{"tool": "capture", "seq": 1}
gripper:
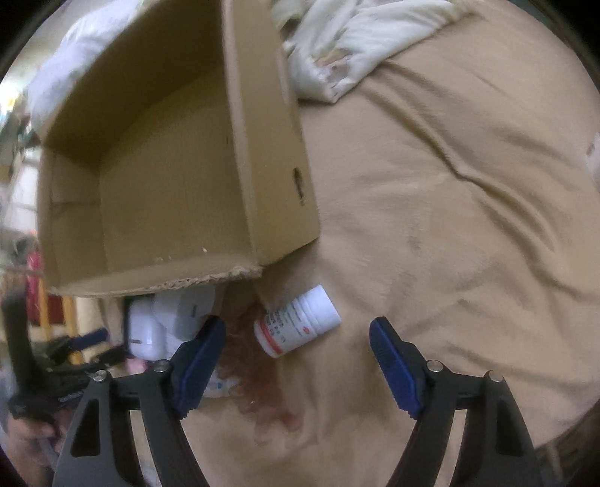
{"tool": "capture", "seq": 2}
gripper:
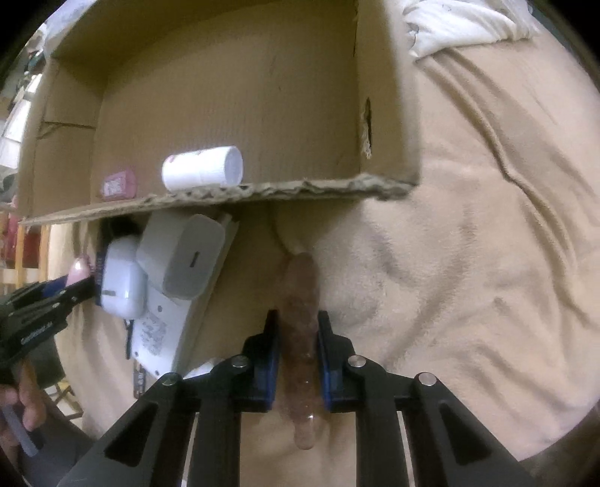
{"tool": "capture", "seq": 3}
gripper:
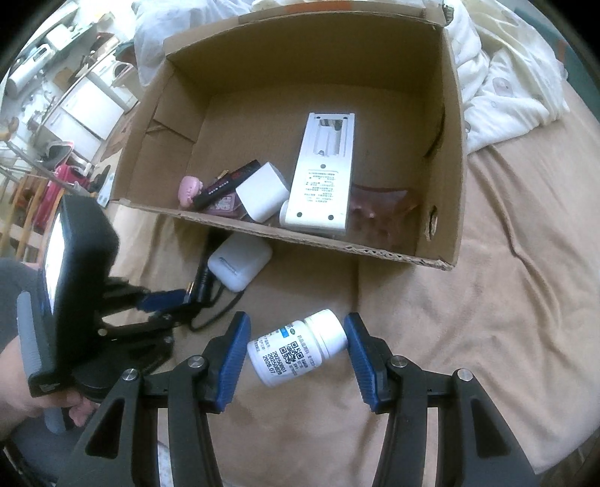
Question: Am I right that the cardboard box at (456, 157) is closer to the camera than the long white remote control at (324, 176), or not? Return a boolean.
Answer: true

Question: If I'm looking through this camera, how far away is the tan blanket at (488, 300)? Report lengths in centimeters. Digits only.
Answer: 14.5

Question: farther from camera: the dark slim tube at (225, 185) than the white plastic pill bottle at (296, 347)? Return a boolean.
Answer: true

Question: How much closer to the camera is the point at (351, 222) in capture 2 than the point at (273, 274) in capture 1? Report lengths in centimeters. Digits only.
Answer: 3.5

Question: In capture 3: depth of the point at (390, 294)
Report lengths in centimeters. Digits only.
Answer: 17.1

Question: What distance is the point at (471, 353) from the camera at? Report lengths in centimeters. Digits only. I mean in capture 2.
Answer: 9.7

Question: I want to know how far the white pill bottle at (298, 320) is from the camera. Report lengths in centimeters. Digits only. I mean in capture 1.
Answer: 12.3

